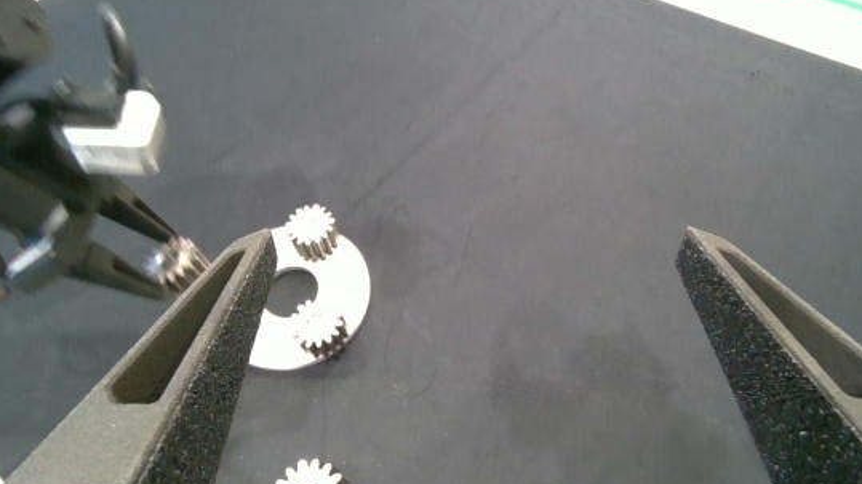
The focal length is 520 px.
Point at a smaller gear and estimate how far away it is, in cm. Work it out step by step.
Position in the image: (311, 227)
Opposite edges: (300, 207), (327, 255)
Span in pixels = √((327 − 300)² + (255 − 207)²) = 55 px
True span ≈ 4.6 cm
Depth = focal length × true span ÷ span in pixels = 520 × 4.6 ÷ 55 = 43.5 cm
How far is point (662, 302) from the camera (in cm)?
43.3
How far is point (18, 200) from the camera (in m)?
0.279
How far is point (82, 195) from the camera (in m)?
0.308
